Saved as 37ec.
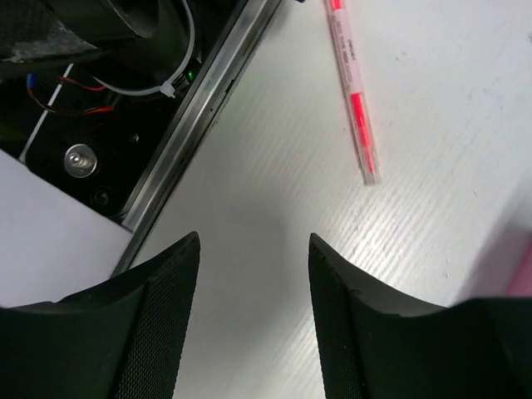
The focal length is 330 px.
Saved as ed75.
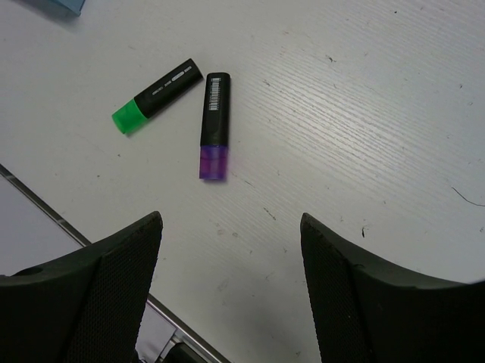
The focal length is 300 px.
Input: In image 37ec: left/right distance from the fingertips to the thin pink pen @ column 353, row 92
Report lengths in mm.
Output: right: 56
